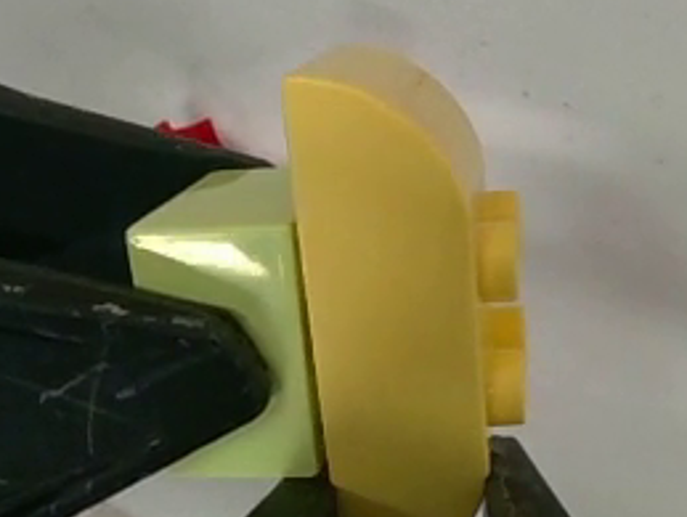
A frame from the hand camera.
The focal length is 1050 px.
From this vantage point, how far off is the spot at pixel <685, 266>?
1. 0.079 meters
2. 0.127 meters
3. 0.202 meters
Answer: 3
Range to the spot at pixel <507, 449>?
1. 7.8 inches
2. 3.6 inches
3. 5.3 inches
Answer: 3
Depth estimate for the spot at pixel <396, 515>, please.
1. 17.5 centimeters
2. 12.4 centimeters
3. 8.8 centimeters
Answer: 2
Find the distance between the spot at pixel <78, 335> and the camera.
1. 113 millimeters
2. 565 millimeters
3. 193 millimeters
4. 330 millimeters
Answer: 1
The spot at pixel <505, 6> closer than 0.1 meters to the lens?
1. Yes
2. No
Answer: 2
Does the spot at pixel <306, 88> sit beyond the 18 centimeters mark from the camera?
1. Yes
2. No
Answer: 2
